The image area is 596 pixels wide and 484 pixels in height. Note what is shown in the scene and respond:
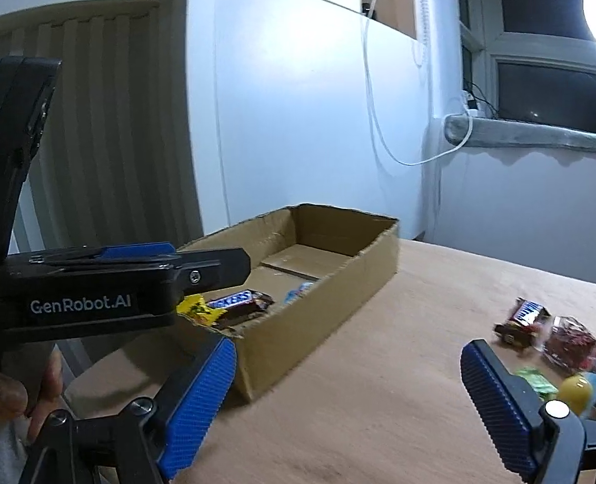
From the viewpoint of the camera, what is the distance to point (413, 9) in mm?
659

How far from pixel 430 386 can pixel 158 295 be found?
19.4 centimetres

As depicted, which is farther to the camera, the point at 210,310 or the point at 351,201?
the point at 351,201

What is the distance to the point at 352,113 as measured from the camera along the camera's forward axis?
1.737 feet

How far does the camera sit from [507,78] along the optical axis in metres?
1.138

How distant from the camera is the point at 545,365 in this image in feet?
0.628

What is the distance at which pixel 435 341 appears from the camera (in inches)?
9.80

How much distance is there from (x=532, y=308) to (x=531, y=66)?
4.735ft

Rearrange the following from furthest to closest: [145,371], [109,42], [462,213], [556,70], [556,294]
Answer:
[556,70] > [462,213] > [109,42] > [556,294] > [145,371]

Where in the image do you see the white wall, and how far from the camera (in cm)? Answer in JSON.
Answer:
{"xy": [291, 105], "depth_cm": 42.7}

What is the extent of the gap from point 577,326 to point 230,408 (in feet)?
0.899

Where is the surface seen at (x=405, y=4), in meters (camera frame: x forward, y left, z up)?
(0.666, -0.260, 0.646)

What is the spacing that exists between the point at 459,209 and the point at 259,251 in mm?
601

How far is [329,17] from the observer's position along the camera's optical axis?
436 mm

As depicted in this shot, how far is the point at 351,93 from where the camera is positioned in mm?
515

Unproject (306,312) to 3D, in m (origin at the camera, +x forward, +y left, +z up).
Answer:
(0.234, -0.006, -0.051)

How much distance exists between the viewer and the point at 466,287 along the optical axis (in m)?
0.322

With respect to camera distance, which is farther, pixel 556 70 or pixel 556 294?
pixel 556 70
